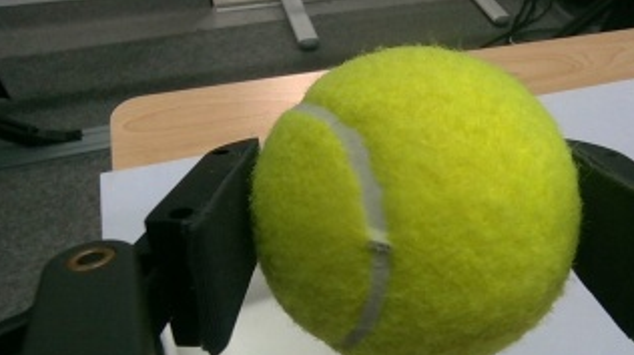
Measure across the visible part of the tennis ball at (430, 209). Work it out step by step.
Real size ~ 5.9 cm
Endpoints: (251, 209), (578, 209)
Apparent size = 578 - 251 = 327 px
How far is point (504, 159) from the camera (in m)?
0.066
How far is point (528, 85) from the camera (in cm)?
44.1
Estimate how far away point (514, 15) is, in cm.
184.7
